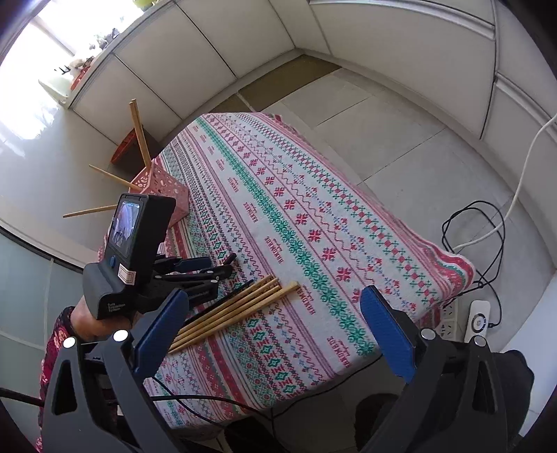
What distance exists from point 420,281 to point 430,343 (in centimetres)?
14.7

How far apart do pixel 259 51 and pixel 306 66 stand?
0.924 feet

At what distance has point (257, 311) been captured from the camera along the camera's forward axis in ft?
0.780

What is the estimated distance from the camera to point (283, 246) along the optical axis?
0.259m

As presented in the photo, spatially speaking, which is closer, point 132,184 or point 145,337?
point 145,337

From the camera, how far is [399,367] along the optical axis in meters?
0.060

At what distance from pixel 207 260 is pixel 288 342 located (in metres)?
0.154

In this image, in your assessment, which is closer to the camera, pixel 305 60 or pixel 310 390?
pixel 310 390

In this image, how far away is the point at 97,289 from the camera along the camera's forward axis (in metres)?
0.129

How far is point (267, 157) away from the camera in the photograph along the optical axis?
333 mm

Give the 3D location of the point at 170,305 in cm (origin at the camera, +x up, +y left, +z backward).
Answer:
(-3.5, 4.9, -8.8)

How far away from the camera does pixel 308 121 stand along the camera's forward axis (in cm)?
71.4

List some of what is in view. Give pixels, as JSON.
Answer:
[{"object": "power strip", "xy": [449, 324]}]

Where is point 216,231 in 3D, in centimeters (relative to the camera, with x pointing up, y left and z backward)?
(-0.2, 8.9, -31.9)

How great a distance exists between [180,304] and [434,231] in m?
0.517

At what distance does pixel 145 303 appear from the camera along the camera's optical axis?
16.3cm

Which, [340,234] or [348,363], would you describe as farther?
[340,234]

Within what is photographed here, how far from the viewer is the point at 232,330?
0.244m
